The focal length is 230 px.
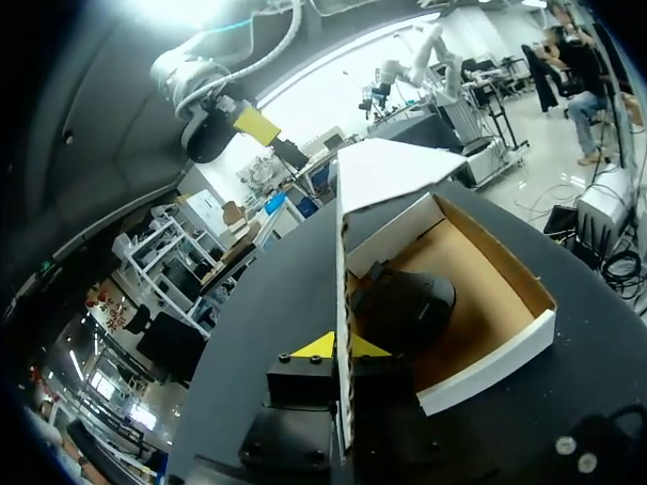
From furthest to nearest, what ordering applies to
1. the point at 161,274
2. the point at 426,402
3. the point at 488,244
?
the point at 161,274, the point at 488,244, the point at 426,402

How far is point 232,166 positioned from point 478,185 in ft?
15.265

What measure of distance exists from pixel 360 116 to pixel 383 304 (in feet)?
15.320

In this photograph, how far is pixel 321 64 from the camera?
3.469 meters

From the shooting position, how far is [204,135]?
23.8 cm

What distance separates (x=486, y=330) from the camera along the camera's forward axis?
12.8cm

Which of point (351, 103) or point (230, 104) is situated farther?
point (351, 103)

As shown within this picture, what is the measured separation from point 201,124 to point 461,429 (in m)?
0.387

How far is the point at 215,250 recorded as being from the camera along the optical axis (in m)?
3.568

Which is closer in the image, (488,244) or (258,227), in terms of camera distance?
(488,244)

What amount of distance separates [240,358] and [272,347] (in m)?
0.096

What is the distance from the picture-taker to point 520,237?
0.524 feet

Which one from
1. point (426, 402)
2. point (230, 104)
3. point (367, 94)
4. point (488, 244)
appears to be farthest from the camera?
point (367, 94)

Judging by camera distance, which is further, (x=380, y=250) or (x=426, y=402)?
(x=380, y=250)

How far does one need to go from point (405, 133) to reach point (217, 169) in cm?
461.2

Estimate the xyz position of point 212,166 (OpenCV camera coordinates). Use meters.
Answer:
(-2.473, -1.717, 4.390)

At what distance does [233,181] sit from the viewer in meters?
4.634

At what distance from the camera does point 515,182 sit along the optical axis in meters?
1.176

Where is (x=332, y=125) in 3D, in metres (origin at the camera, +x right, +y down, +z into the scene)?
(0.148, -2.372, 4.124)

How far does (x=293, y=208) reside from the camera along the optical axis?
2.425 m

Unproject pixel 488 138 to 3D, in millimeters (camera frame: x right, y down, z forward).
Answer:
(1261, -848, 1271)

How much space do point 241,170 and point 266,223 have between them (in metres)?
3.470

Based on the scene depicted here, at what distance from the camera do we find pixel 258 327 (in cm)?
40.1
